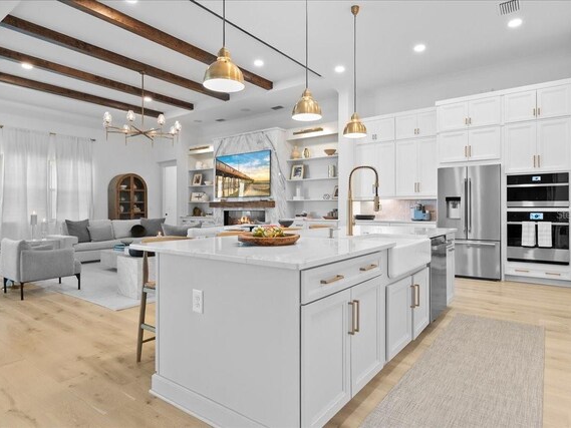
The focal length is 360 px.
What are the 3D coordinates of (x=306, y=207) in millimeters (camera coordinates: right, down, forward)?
(468, -133, 7980)

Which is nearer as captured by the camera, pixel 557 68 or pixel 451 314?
pixel 451 314

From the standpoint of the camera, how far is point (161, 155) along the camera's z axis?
1034 cm

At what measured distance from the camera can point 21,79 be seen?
6331mm

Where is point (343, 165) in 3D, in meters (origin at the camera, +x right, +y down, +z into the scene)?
(1.07, -0.88, 6.60)

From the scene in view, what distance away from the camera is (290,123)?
8219 mm

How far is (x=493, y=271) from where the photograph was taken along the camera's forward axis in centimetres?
526

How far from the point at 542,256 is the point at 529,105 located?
6.86ft

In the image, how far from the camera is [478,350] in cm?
281

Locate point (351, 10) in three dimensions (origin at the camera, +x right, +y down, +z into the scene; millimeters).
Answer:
(761, -2338, 4132)

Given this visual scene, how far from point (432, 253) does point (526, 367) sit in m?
1.04

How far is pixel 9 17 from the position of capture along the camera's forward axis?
427cm

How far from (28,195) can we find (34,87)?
8.79 feet

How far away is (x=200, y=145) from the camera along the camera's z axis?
949 centimetres

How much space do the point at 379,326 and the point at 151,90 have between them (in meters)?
6.65

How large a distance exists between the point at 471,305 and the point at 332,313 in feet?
9.88

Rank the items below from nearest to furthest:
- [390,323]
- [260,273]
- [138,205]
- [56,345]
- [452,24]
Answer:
[260,273], [390,323], [56,345], [452,24], [138,205]

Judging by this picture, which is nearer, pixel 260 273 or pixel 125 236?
pixel 260 273

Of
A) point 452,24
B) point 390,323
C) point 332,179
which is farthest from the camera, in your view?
point 332,179

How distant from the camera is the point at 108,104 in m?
7.61

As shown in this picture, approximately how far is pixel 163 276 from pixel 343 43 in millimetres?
4252

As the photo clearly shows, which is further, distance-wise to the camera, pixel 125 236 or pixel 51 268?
pixel 125 236

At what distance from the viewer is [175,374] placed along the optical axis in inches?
81.9
